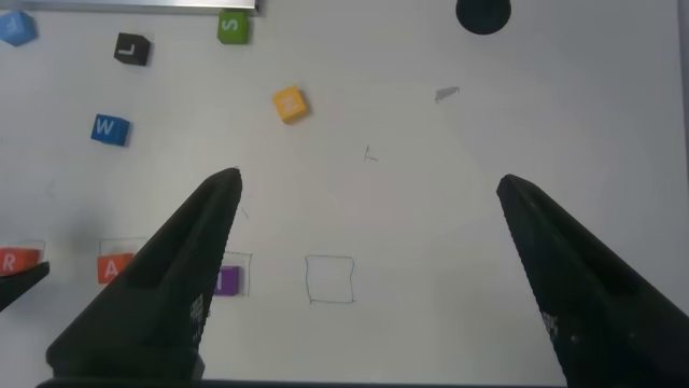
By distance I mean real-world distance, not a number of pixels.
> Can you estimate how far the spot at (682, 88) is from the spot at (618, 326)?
About 43.7 cm apart.
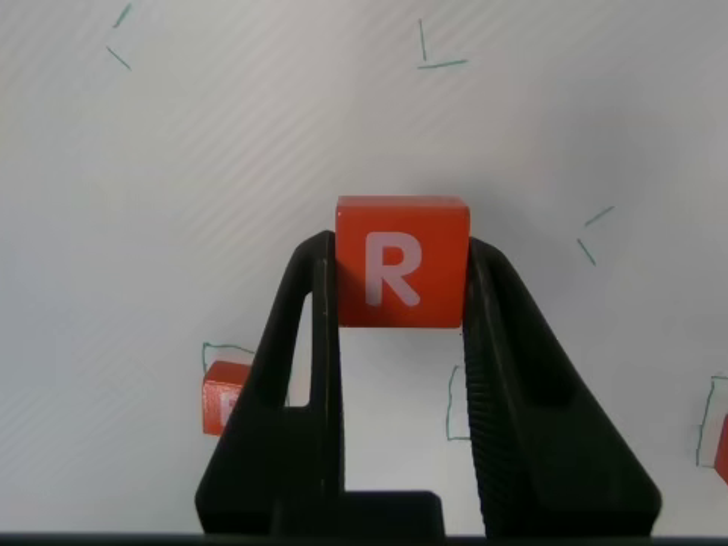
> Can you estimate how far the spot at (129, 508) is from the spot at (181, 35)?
About 23.1 cm apart.
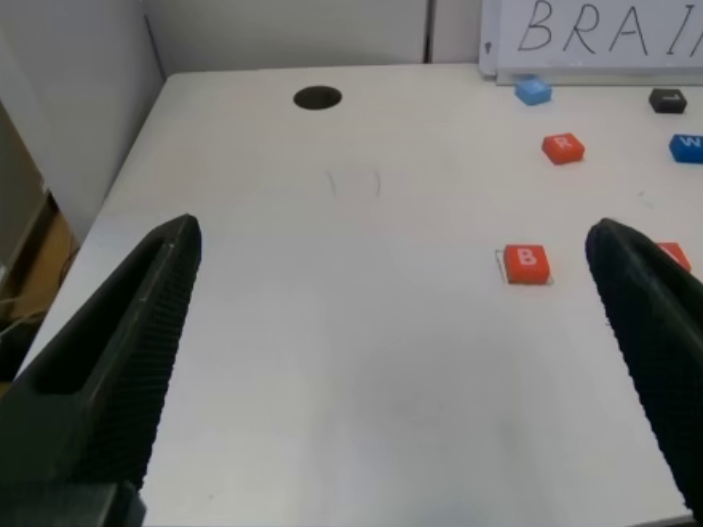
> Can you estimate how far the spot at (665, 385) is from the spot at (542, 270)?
About 32.2 cm apart.
